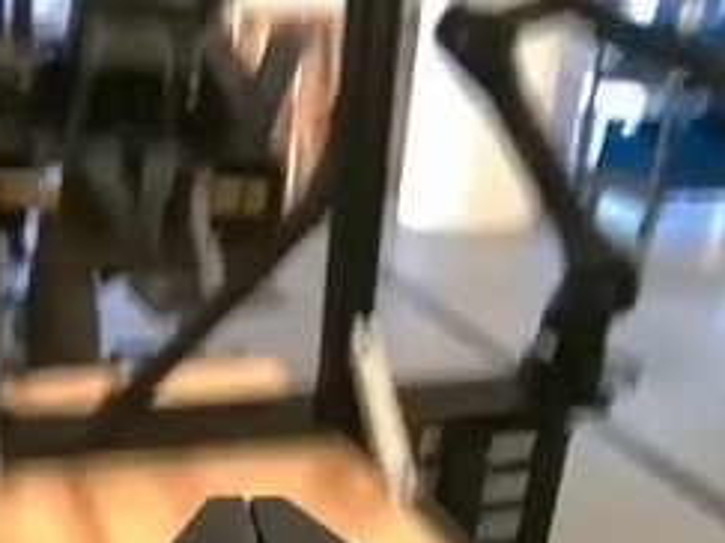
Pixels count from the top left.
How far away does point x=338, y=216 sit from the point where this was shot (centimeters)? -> The camera sees point x=338, y=216 at a depth of 91.0 cm.
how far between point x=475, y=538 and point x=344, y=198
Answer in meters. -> The estimated distance from point x=344, y=198 to point x=475, y=538 is 0.379 m.
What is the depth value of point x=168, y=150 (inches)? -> The distance between the lens and point x=168, y=150 is 22.5 in.
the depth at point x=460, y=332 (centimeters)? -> From the viewpoint of this photo, point x=460, y=332 is 359.1 cm away.
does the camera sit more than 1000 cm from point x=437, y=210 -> No.
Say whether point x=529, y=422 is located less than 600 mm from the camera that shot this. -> No.
